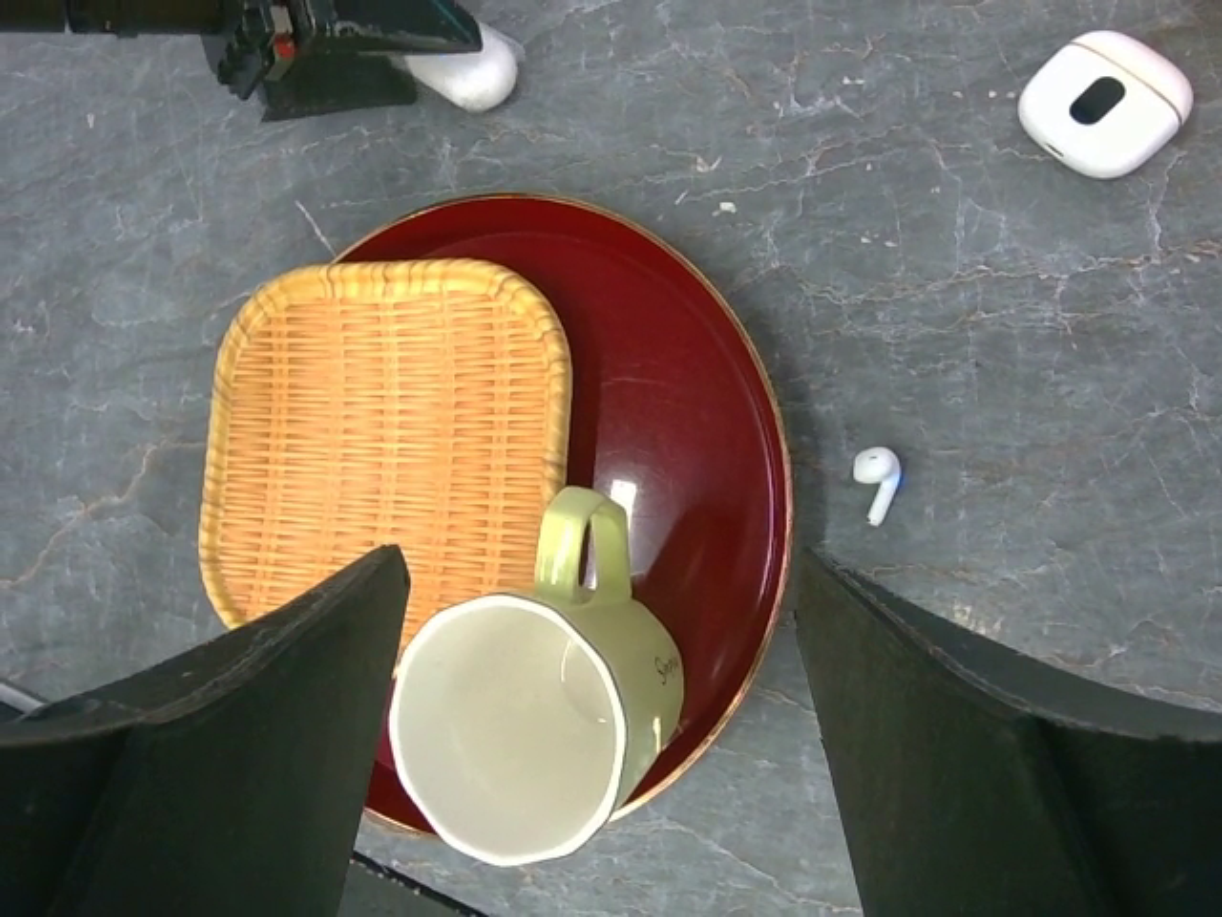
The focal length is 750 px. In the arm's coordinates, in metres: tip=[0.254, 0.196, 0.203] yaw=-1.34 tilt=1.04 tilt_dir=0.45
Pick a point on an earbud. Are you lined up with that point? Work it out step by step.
Earbud: pixel (875, 467)
Going straight down, the gripper lands at: (752, 562)
Gap right in the picture: about 0.052 m
Gap up in the picture: about 0.038 m
Picture right, in the arm's axes = (cos(yaw), sin(yaw)) = (cos(-1.34), sin(-1.34)) = (0.229, -0.973)
Picture up, in the arm's axes = (-sin(yaw), cos(yaw)) = (0.973, 0.229)
Move = gap right * picture right + gap up * picture up = 0.052 * (0.229, -0.973) + 0.038 * (0.973, 0.229) = (0.049, -0.042) m
Target = tip + move = (0.254, 0.196) + (0.049, -0.042) = (0.303, 0.154) m
Distance to move = sqrt(0.049^2 + (-0.042)^2) = 0.065 m
Lined up (within 0.02 m)? 0.065 >= 0.02, so no
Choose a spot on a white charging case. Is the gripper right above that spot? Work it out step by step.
White charging case: pixel (1110, 100)
Going straight down, the gripper lands at: (752, 562)
Gap right in the picture: about 0.141 m
Gap up in the picture: about 0.168 m
Picture right, in the arm's axes = (cos(yaw), sin(yaw)) = (cos(-1.34), sin(-1.34)) = (0.229, -0.973)
Picture up, in the arm's axes = (-sin(yaw), cos(yaw)) = (0.973, 0.229)
Move = gap right * picture right + gap up * picture up = 0.141 * (0.229, -0.973) + 0.168 * (0.973, 0.229) = (0.196, -0.099) m
Target = tip + move = (0.254, 0.196) + (0.196, -0.099) = (0.450, 0.097) m
Distance to move = sqrt(0.196^2 + (-0.099)^2) = 0.220 m
Lined up (within 0.02 m)? 0.220 >= 0.02, so no
